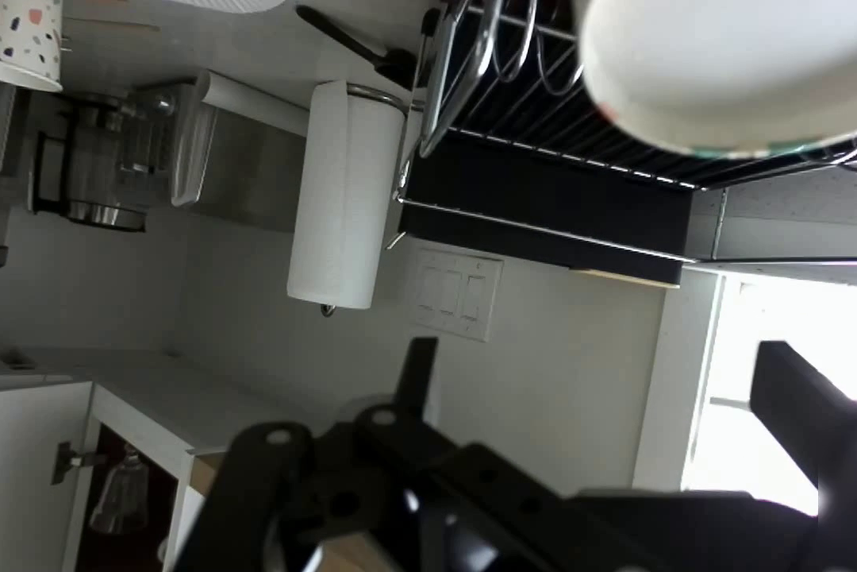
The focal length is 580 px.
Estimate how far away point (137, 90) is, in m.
0.960
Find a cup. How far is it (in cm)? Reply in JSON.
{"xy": [16, 40], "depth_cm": 52.5}
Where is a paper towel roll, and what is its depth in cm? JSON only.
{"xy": [344, 199], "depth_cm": 76.3}
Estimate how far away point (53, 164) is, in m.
1.129
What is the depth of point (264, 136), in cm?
91.4
